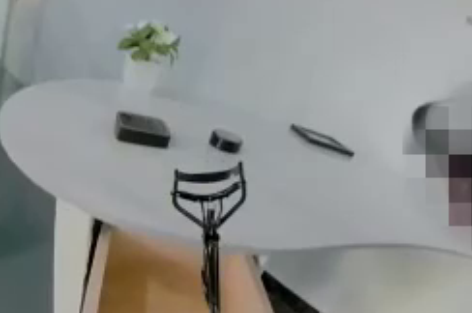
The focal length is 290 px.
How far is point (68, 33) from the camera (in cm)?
193.6
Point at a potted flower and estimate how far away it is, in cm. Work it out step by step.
Pixel: (149, 43)
Edges: (121, 42), (165, 67)
Span in the image = √((165 − 121)² + (67 − 42)²) = 51 px
Actual span ≈ 9.5 cm
Distance = focal length × actual span / span in the image = 290 × 9.5 / 51 = 54.0 cm
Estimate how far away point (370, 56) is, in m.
0.906
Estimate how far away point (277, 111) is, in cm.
115.2
